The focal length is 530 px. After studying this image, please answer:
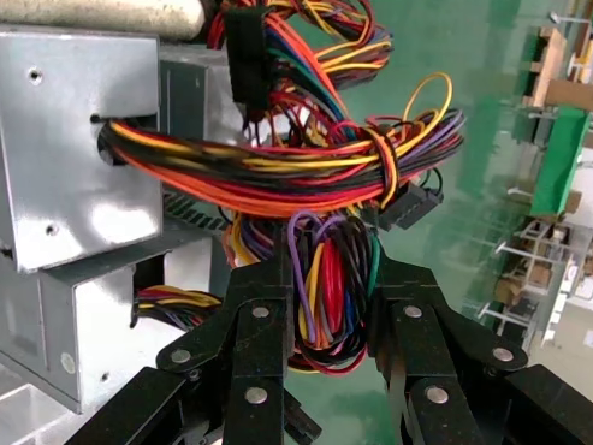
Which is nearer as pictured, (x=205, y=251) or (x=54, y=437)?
(x=205, y=251)

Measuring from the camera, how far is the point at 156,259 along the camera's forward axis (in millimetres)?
238

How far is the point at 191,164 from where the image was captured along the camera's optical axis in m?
0.193

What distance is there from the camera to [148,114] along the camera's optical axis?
0.711 ft

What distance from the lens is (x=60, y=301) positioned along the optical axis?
201mm

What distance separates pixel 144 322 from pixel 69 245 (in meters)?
0.054

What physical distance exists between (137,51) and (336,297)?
13.1cm

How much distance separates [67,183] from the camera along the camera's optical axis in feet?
0.636

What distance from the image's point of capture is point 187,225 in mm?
276

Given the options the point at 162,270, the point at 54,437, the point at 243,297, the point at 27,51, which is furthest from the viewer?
the point at 54,437

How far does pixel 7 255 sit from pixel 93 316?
3.9 centimetres

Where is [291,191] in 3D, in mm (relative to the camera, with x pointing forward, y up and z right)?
(191, 11, -2)

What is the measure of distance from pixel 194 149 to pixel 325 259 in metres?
0.080

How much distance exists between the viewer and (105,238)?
0.211m

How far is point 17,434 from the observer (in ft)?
1.159

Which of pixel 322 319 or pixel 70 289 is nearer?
pixel 322 319

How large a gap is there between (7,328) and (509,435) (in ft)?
0.716

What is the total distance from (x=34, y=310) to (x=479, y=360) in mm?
185

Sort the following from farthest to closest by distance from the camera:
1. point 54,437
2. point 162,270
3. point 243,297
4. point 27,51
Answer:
point 54,437 → point 162,270 → point 27,51 → point 243,297

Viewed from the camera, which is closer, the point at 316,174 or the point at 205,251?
the point at 316,174

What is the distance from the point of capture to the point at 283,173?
18.8cm

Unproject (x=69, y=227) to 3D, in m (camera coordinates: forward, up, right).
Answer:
(0.197, -0.002, -0.086)

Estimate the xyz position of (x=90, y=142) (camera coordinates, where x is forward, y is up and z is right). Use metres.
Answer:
(0.197, 0.030, -0.077)
